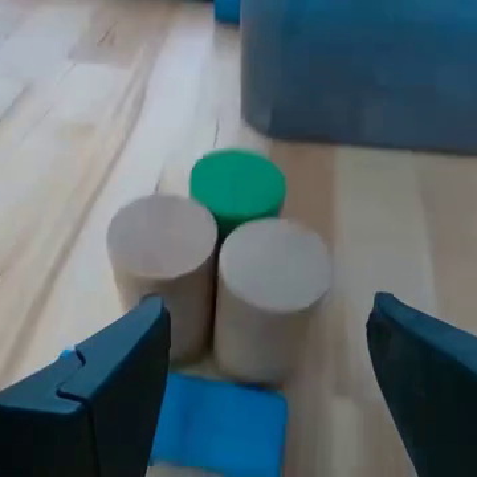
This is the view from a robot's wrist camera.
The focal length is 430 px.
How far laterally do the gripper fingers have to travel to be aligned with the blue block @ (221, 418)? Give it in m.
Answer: 0.012 m left
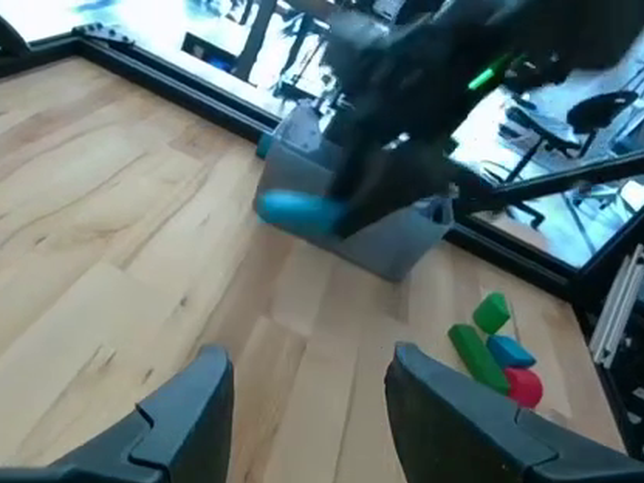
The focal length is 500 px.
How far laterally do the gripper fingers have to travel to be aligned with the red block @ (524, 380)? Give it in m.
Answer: 0.227 m right
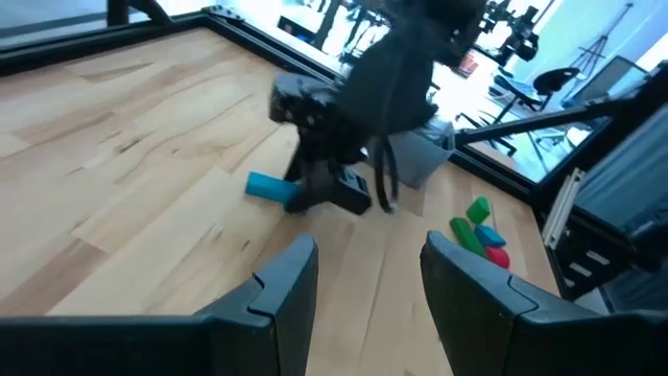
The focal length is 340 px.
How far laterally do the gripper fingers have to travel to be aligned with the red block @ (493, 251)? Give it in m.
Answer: 0.203 m right
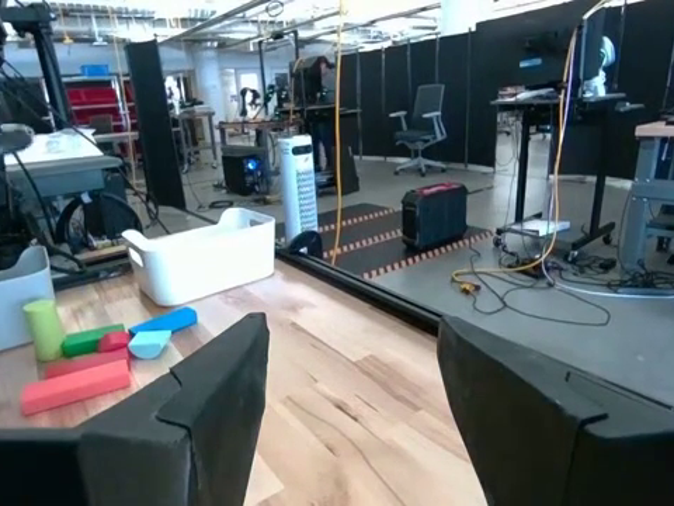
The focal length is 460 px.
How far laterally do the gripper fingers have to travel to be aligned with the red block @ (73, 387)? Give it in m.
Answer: 0.229 m left
